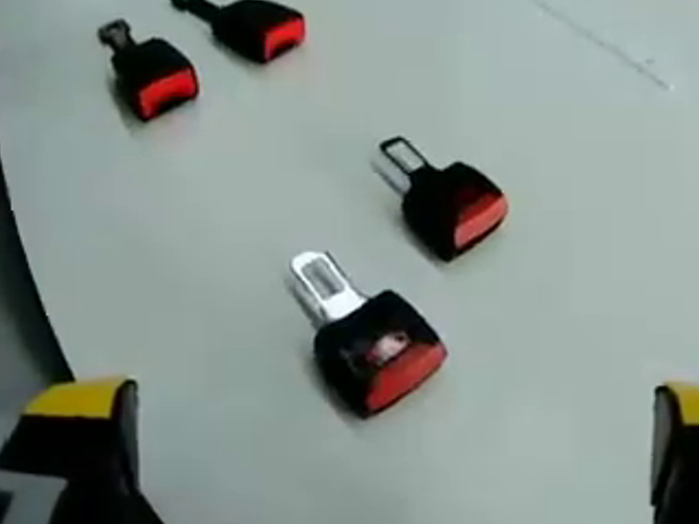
lens-to-point at 417,93 distance ... 34 centimetres
the point at 502,77 camera range ... 36 centimetres
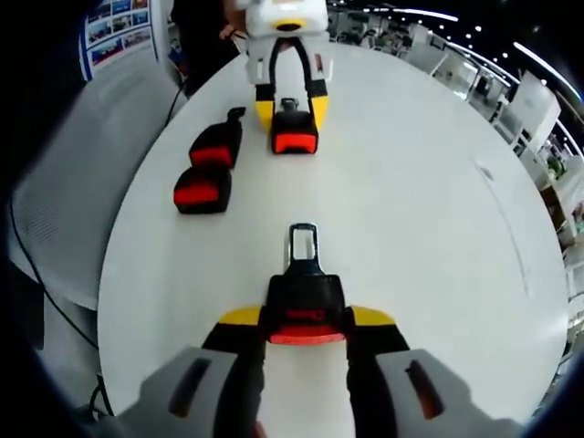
lens-to-point at 327,218 distance ... 17 centimetres
the point at 235,352 camera range ... 6 centimetres
